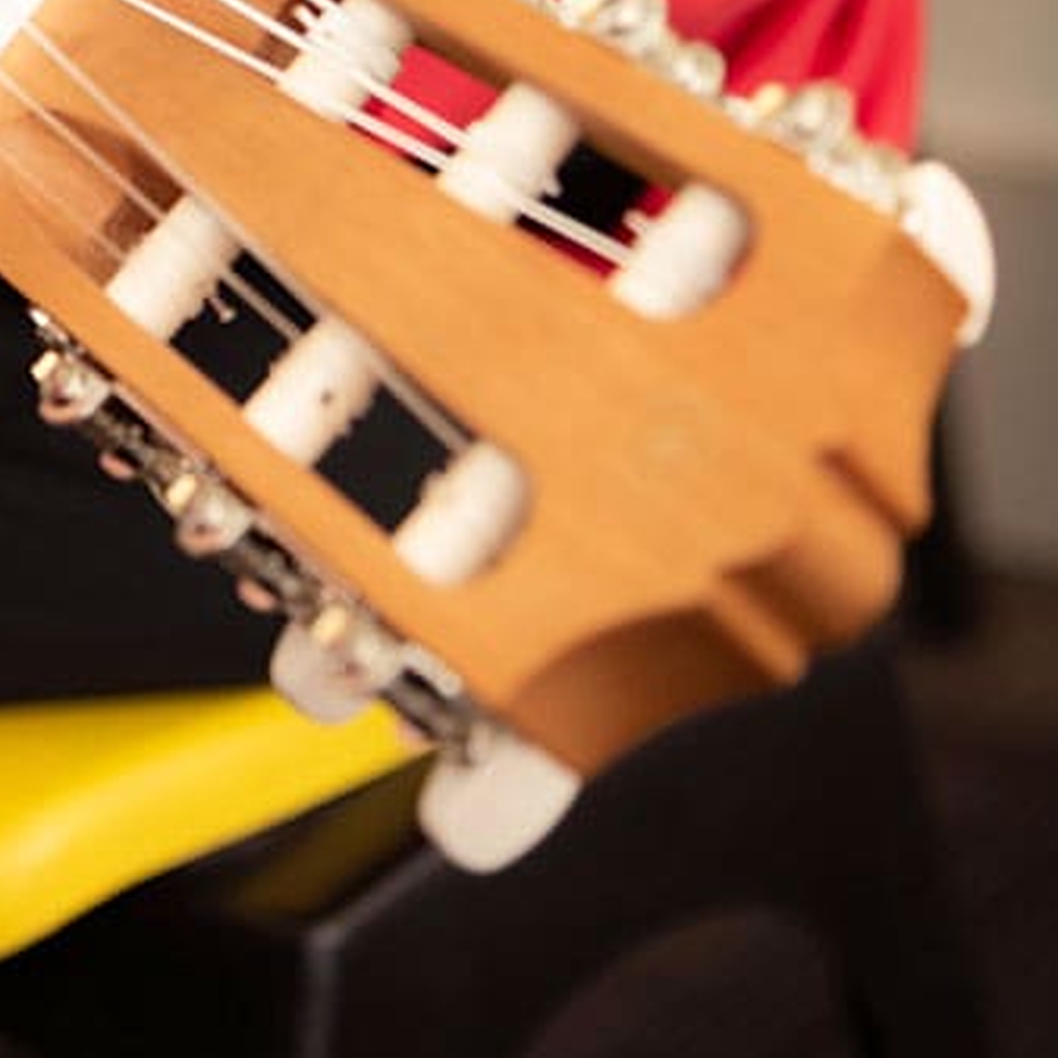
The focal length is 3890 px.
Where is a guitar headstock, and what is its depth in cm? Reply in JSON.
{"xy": [472, 318], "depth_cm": 57.9}
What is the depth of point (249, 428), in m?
0.588
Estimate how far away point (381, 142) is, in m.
0.607
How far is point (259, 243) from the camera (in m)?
0.605
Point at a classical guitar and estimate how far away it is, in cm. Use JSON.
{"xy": [142, 29], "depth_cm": 64.7}
